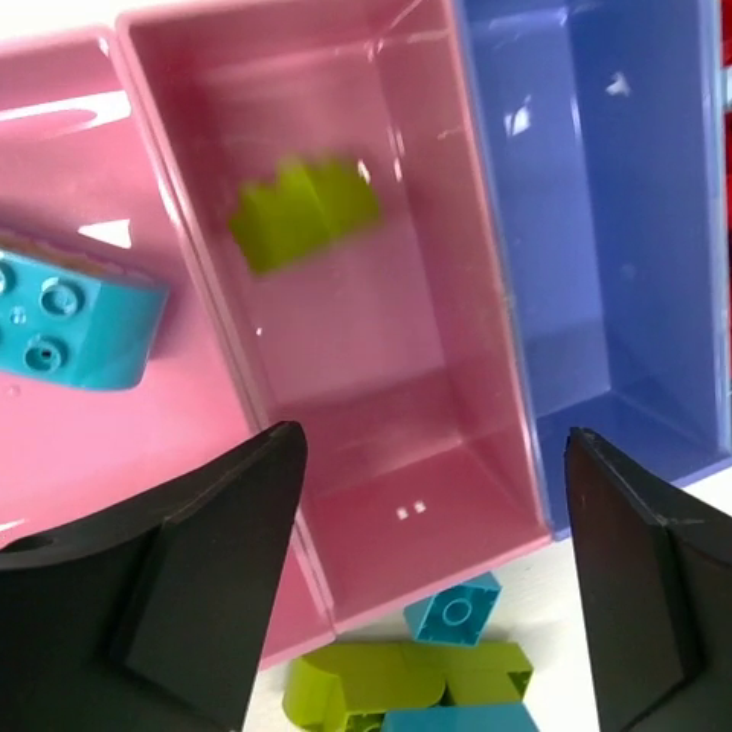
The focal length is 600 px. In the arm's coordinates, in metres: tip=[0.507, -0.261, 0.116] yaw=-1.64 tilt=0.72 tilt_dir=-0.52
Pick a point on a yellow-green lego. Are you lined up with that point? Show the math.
Yellow-green lego: at (287, 220)
Where the gripper would land if lowered straight down: (353, 361)
Gap right in the image ~ -0.024 m
Gap up in the image ~ 0.052 m
Image right, in the arm's axes = (cos(yaw), sin(yaw)) = (cos(-1.64), sin(-1.64)) = (-0.069, -0.998)
Image up, in the arm's axes = (-sin(yaw), cos(yaw)) = (0.998, -0.069)
Move = gap right * image right + gap up * image up = -0.024 * (-0.069, -0.998) + 0.052 * (0.998, -0.069) = (0.054, 0.020) m
New position = tip + move = (0.507, -0.261) + (0.054, 0.020) = (0.561, -0.241) m
Distance to move = sqrt(0.054**2 + 0.020**2) = 0.058 m
Lined up (within 0.02 m)? 0.058 >= 0.02, so no
